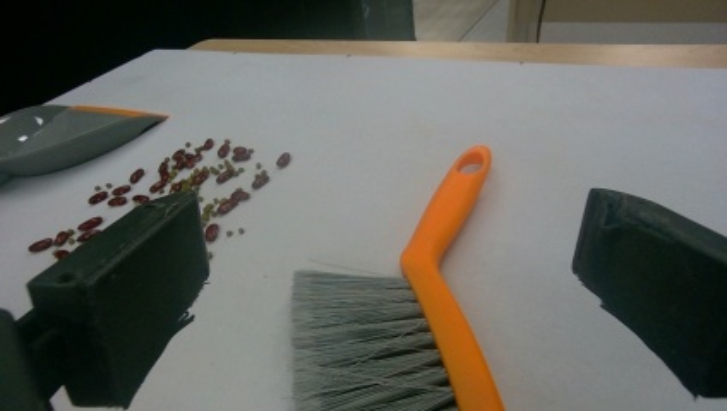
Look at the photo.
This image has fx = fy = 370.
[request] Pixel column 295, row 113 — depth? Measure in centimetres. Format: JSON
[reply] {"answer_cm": 36.8}
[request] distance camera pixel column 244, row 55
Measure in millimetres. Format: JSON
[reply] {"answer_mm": 536}
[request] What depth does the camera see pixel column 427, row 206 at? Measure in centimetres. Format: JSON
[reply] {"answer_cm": 22.3}
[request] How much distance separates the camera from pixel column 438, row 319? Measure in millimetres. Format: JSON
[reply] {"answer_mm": 162}
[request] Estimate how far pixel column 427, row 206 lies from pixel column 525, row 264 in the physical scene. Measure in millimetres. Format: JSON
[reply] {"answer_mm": 63}
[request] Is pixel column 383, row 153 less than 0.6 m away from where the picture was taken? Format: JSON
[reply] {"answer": true}
